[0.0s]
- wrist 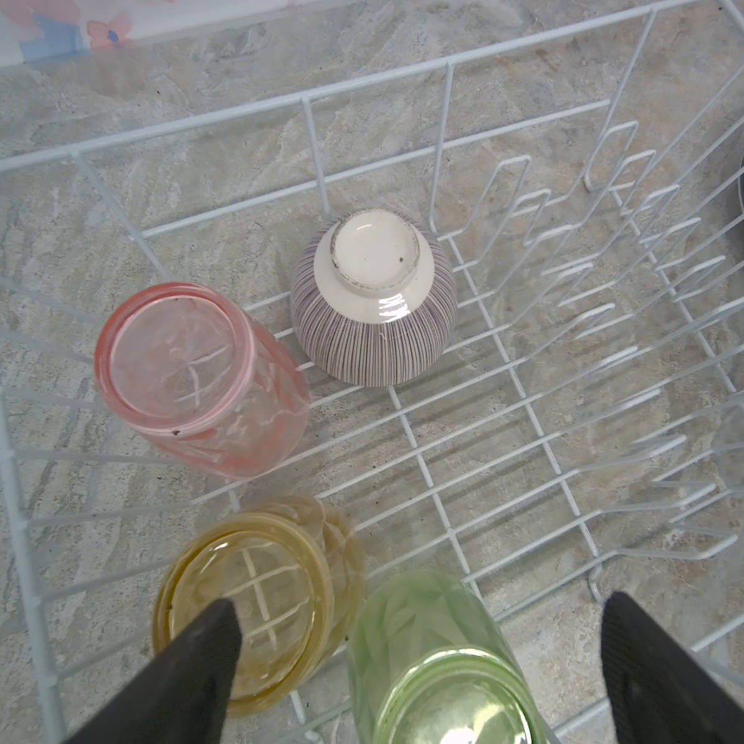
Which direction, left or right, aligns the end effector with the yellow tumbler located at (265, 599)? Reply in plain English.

The yellow tumbler located at (265, 599)? left.

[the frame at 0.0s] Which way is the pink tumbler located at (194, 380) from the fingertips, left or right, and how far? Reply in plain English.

About 0.089 meters left.

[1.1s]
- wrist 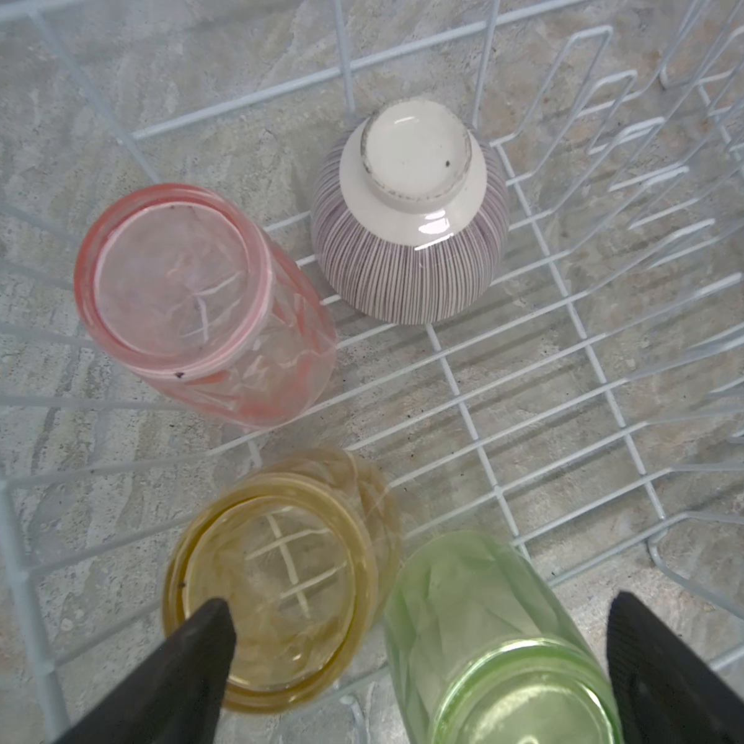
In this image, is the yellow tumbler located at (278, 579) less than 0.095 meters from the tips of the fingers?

Yes.

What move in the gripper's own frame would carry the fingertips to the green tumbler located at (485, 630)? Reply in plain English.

About 0.025 meters right, 0.041 meters down and 0.026 meters forward.

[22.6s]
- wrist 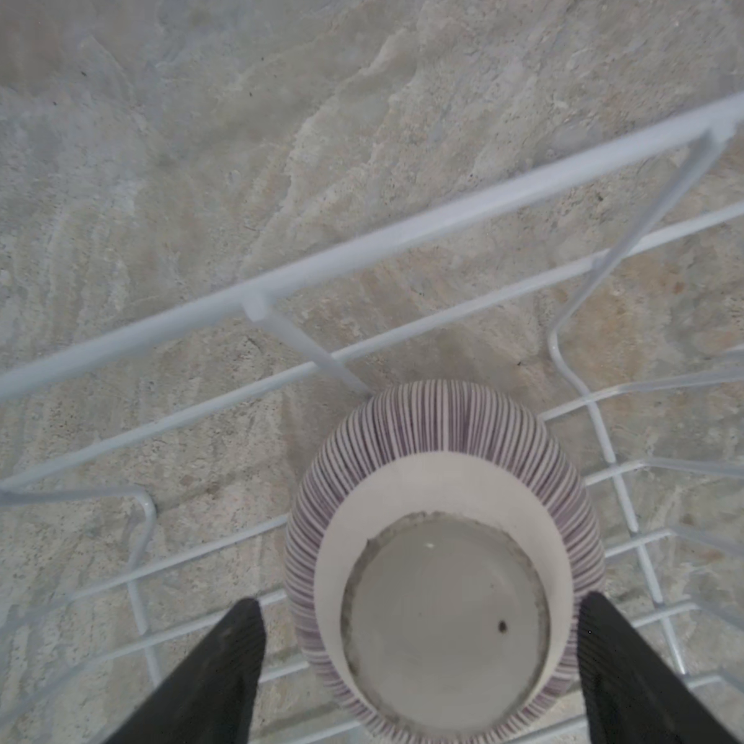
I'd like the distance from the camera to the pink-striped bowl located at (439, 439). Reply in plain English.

It's 0.116 meters away.

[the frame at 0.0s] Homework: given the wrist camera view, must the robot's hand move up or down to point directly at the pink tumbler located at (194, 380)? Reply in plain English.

Should be up.

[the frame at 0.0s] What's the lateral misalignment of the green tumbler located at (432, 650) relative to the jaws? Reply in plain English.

Around 0.009 meters right.

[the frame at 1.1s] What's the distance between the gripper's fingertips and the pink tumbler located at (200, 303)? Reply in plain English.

Roughly 0.113 meters.

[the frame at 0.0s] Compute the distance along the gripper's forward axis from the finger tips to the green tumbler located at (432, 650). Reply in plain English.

About 0.037 meters, forward only.

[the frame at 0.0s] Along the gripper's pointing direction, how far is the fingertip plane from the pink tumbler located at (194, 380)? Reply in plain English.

That'd be 0.096 meters.

